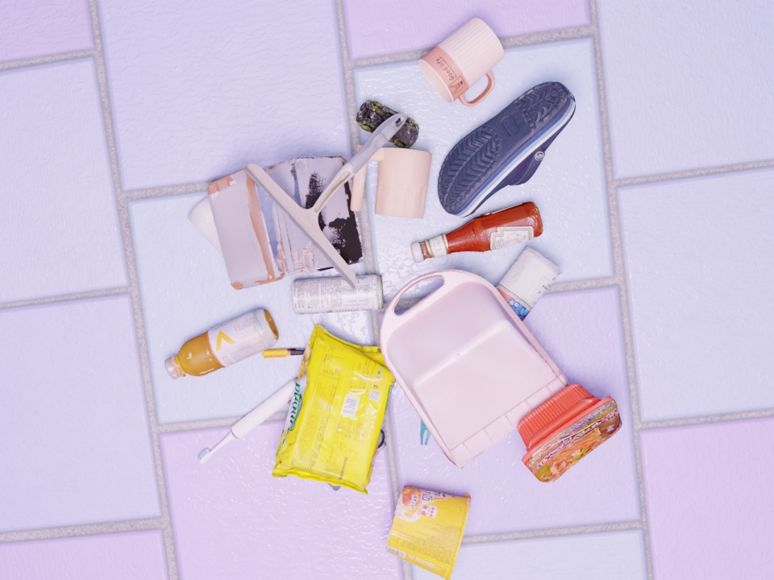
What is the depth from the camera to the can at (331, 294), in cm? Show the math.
Opposite edges: (291, 296), (383, 292)
Actual span across the line of sight ~ 14.8 cm
Span in the image = sqrt((383 - 291)**2 + (296 - 292)**2) = 92 px
Focal length ~ 740 px
Distance = focal length * actual span / span in the image = 740 * 14.8 / 92 = 119.0 cm
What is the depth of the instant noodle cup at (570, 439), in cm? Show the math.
Opposite edges: (523, 463), (610, 396)
Actual span across the line of sight ~ 17.0 cm
Span in the image = sqrt((610 - 523)**2 + (463 - 396)**2) = 110 px
Distance = focal length * actual span / span in the image = 740 * 17.0 / 110 = 114.4 cm
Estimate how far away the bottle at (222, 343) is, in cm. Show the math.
Opposite edges: (167, 371), (275, 323)
Actual span across the line of sight ~ 19.3 cm
Span in the image = sqrt((275 - 167)**2 + (371 - 323)**2) = 118 px
Distance = focal length * actual span / span in the image = 740 * 19.3 / 118 = 121.0 cm
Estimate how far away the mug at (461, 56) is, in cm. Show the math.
Opposite edges: (434, 89), (499, 39)
Actual span across the line of sight ~ 12.8 cm
Span in the image = sqrt((499 - 434)**2 + (89 - 39)**2) = 82 px
Distance = focal length * actual span / span in the image = 740 * 12.8 / 82 = 115.5 cm
